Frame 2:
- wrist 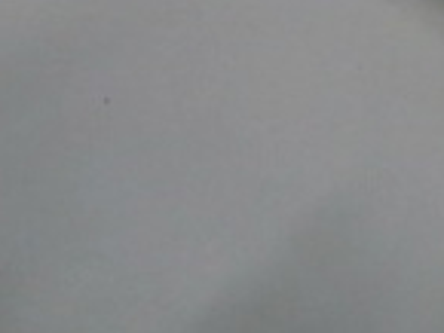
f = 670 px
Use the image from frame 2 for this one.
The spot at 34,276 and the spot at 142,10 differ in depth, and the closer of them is the spot at 34,276.
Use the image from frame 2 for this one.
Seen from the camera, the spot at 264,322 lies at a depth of 0.122 m.
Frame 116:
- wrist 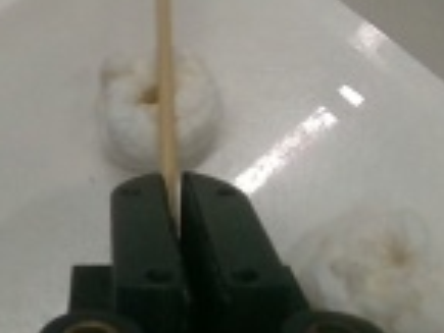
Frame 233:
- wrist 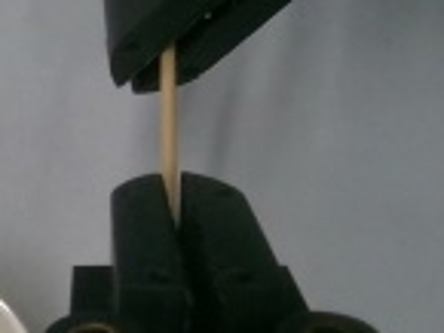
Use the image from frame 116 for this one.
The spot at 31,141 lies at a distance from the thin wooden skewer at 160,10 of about 0.037 m.
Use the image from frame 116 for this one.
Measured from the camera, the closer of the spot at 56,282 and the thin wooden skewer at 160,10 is the spot at 56,282.
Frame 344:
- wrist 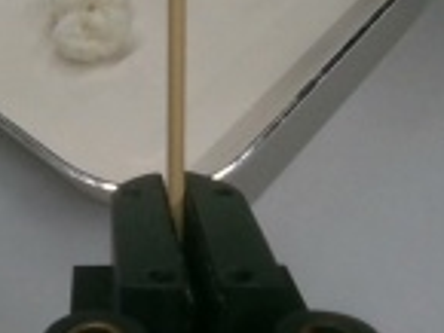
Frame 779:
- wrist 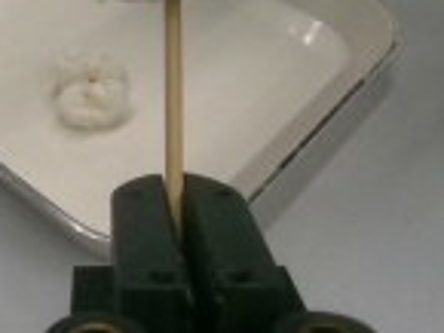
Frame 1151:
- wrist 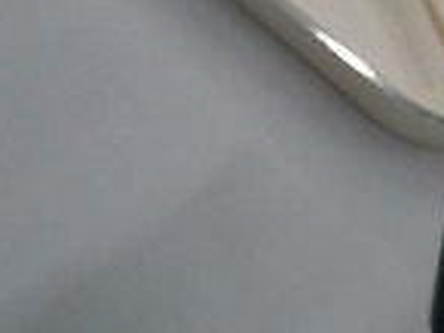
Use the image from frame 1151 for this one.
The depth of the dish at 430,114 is 0.155 m.
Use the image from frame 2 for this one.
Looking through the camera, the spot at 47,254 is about 0.120 m away.
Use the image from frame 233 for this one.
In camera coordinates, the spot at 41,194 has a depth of 0.153 m.
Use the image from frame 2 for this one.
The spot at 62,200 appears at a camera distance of 0.127 m.
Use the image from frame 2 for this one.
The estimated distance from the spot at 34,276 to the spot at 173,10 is 0.075 m.
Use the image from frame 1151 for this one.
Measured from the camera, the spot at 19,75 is 0.161 m away.
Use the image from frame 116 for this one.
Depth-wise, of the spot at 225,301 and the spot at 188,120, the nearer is the spot at 225,301.
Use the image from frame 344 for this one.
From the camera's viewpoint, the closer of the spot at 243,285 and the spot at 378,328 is the spot at 243,285.
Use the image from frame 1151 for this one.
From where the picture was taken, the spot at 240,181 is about 0.160 m away.
